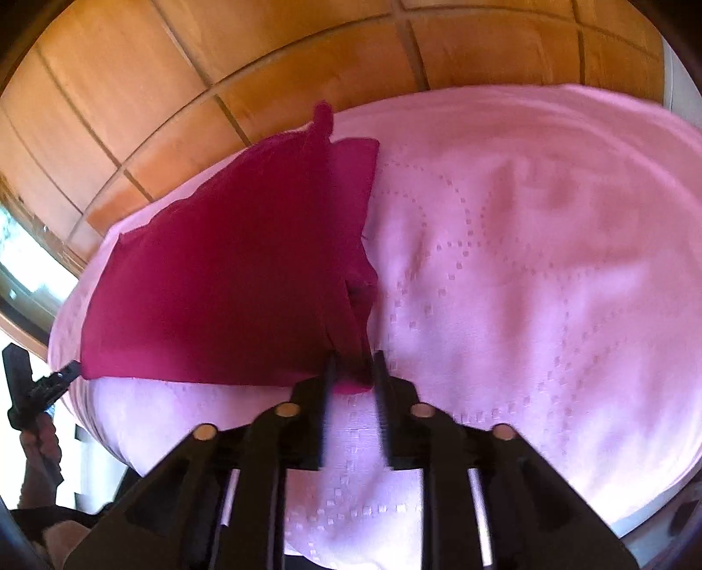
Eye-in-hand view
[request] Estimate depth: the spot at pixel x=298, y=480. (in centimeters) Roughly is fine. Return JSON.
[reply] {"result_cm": 13}
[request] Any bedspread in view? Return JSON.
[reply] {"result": true}
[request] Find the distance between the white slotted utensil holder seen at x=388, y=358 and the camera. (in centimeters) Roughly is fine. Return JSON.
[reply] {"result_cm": null}
